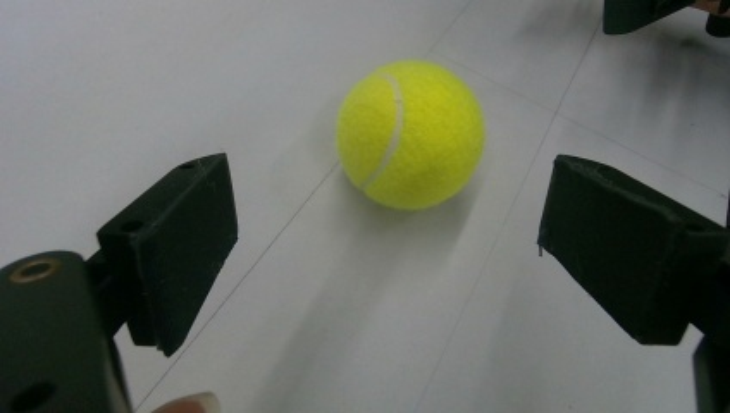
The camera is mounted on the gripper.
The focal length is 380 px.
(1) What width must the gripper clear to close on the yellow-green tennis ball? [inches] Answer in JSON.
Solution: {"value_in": 2.4}
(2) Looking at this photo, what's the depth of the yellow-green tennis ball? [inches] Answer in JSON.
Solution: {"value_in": 5.6}
